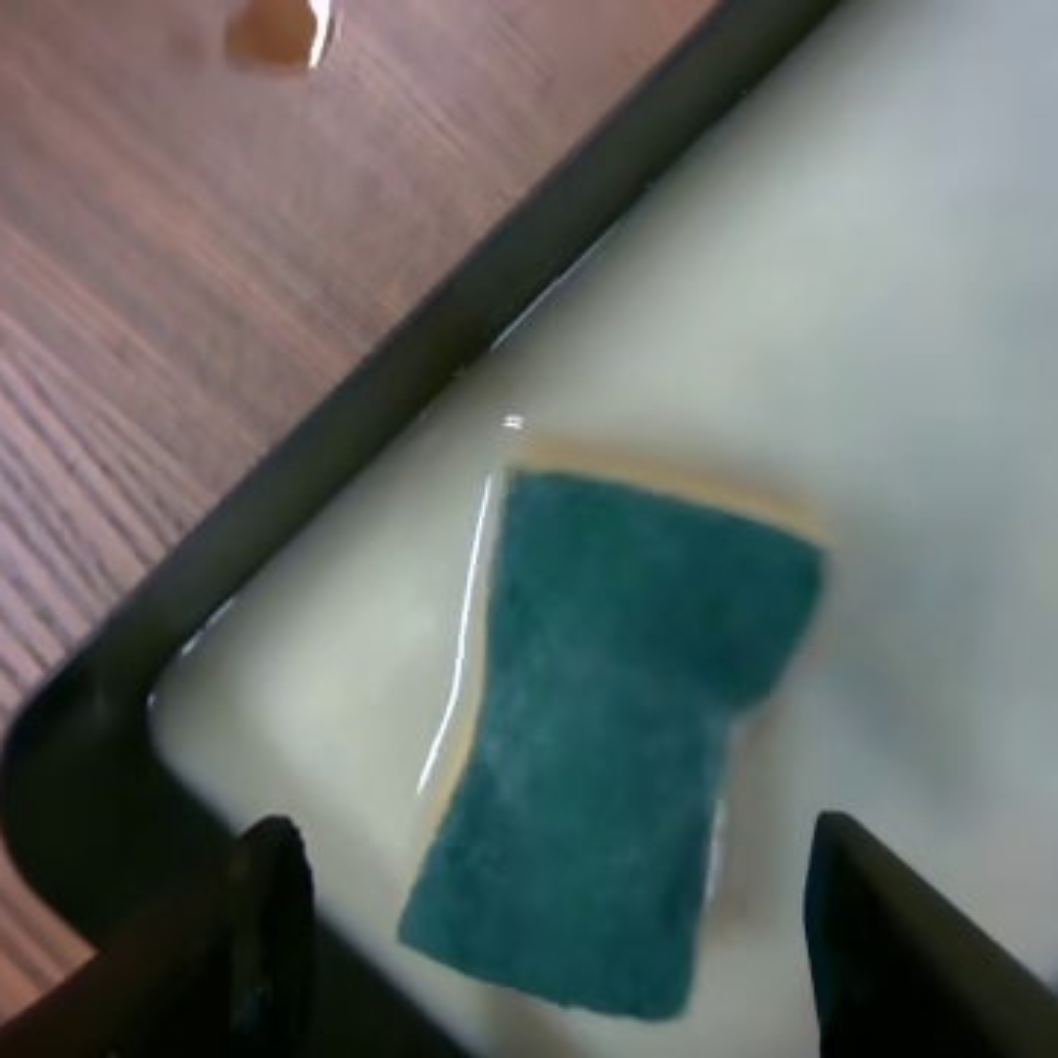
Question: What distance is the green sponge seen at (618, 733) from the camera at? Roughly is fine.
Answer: It's 0.16 meters away.

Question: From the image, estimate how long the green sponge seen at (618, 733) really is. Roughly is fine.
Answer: 0.10 meters, roughly.

